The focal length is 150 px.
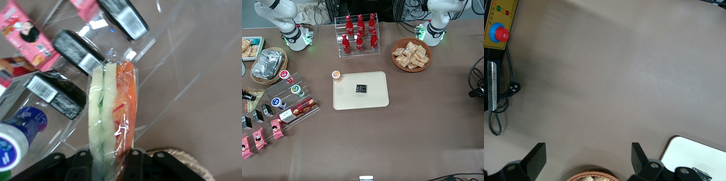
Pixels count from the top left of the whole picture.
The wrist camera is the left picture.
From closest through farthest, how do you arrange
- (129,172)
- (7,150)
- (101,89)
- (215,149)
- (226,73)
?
(129,172), (101,89), (7,150), (226,73), (215,149)

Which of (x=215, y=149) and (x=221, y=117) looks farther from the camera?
(x=215, y=149)

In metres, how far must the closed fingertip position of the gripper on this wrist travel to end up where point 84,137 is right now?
0.229

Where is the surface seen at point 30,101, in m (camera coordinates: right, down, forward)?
(-0.207, 0.025, 0.323)

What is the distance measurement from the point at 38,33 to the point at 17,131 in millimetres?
155

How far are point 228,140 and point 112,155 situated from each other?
1.334 feet

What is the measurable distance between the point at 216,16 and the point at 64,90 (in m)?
0.333

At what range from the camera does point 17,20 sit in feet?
0.748

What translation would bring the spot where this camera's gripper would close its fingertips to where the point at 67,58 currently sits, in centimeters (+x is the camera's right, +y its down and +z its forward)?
(-5.6, -9.2, 1.8)

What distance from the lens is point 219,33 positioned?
0.311m

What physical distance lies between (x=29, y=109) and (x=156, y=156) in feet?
0.696

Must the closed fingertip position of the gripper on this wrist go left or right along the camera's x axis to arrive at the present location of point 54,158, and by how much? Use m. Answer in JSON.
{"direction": "left", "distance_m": 0.039}

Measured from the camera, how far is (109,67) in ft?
0.452

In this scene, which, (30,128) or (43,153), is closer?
(30,128)

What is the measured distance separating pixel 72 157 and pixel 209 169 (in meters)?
0.446

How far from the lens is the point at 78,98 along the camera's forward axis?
0.198 metres

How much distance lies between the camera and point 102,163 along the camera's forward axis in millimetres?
110

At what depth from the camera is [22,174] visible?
0.088m

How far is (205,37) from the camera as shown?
31.2cm

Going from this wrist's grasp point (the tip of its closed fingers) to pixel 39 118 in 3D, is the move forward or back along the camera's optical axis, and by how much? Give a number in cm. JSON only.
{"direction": "forward", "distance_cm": 7.3}

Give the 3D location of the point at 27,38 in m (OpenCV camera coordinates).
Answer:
(-0.155, -0.086, 0.235)

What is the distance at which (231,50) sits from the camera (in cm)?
32.2

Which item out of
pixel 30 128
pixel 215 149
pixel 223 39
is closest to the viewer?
pixel 30 128

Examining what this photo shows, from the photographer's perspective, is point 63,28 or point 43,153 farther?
point 43,153

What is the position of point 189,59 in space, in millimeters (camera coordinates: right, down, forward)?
(150, -70, 323)

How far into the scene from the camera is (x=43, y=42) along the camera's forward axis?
0.239 meters

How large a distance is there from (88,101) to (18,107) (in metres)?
0.279
